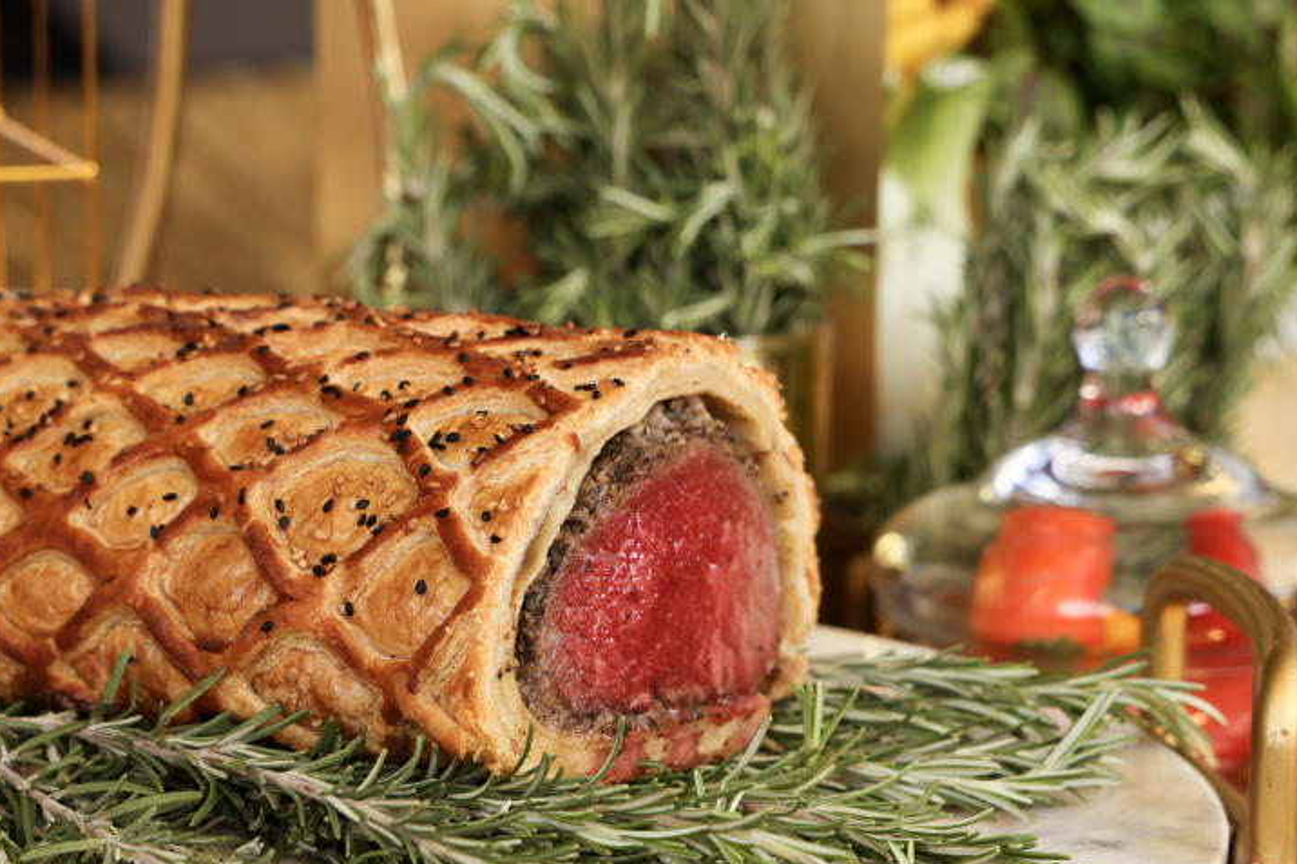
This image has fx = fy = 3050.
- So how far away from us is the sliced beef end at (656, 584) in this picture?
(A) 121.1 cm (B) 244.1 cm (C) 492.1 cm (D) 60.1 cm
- D
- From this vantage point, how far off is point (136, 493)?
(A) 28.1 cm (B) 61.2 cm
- B
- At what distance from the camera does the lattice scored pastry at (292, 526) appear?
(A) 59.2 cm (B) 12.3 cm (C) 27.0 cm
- A
